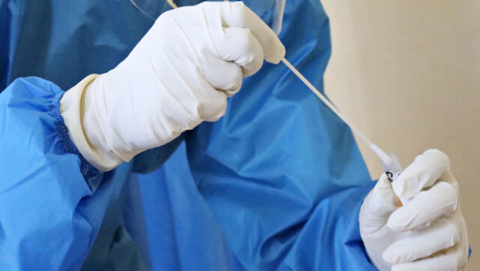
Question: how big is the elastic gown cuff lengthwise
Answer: 3.5 in.

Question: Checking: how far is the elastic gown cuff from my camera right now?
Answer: 30.9 in.

